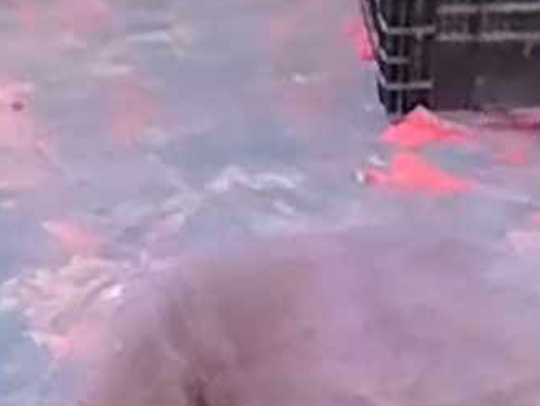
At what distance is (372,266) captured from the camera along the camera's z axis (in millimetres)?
448

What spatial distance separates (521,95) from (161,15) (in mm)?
732

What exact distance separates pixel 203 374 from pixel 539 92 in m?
1.26

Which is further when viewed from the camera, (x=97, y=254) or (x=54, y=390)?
(x=97, y=254)

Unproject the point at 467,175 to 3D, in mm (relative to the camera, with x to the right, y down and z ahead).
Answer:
(247, -34, 1545)

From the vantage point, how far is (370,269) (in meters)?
0.45

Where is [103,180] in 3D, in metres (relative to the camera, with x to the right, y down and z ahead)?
(-0.215, -0.028, 1.563)

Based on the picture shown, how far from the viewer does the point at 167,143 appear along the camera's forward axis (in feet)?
5.51

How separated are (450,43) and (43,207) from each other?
0.57m

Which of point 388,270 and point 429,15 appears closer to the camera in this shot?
point 388,270

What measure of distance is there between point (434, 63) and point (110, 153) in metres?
0.45

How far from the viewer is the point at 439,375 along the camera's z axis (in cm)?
42.8

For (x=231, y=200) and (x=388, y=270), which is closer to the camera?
(x=388, y=270)

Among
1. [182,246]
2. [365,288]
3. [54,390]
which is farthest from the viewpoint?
[182,246]

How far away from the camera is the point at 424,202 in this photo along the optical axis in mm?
1506

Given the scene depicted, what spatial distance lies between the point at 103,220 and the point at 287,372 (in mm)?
1049

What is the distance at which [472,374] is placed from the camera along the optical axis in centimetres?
42.4

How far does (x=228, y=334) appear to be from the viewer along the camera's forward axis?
45.8cm

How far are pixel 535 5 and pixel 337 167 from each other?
342 millimetres

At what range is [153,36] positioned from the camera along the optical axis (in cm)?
203.5

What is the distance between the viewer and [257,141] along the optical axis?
1.74m

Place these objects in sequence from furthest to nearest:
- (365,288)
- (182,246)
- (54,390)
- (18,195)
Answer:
(18,195), (182,246), (54,390), (365,288)

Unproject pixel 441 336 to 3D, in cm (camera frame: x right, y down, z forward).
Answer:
(5.9, 4.6, 43.0)
